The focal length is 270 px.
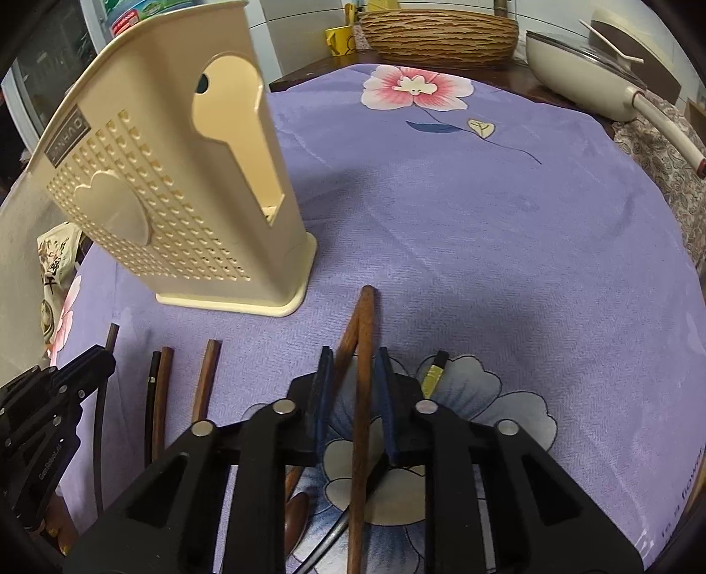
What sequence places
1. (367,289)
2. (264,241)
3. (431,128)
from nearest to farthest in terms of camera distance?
(264,241), (367,289), (431,128)

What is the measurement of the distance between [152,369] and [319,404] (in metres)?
0.138

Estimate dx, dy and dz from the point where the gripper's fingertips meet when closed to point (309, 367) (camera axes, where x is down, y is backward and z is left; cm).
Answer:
(0.6, -0.5, 2.4)

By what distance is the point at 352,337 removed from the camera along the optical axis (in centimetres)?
13.7

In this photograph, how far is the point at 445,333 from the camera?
0.131m

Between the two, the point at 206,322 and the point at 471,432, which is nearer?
the point at 471,432

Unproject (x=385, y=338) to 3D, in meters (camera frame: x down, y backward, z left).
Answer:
(0.027, -0.136, -0.017)

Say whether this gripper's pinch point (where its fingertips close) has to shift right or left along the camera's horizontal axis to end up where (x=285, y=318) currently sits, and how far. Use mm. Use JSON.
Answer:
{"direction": "left", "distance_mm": 40}

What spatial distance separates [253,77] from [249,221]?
66 mm

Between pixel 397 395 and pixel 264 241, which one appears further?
pixel 264 241

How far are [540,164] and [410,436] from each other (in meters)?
0.246

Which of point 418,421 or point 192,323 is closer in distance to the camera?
point 418,421

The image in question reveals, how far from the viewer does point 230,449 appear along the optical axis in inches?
2.49

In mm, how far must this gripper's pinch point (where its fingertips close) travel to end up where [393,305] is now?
37

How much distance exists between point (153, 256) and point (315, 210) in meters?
0.119

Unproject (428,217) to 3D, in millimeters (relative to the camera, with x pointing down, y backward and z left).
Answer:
(-46, -175, -51)

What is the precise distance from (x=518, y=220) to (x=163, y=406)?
0.872ft

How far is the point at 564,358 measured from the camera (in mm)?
107

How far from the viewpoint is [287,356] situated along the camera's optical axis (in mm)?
140

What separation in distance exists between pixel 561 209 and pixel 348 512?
0.238 m

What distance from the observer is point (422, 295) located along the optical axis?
0.476 feet

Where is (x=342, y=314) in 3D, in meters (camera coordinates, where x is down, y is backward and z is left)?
(0.016, -0.148, 0.006)

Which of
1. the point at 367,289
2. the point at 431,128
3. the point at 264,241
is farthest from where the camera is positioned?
the point at 431,128

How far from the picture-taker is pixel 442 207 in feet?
0.582

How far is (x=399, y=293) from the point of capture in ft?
0.487

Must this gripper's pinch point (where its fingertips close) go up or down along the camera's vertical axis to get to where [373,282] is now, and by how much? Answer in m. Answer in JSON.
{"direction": "up", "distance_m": 0.038}

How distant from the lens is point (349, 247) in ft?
0.565
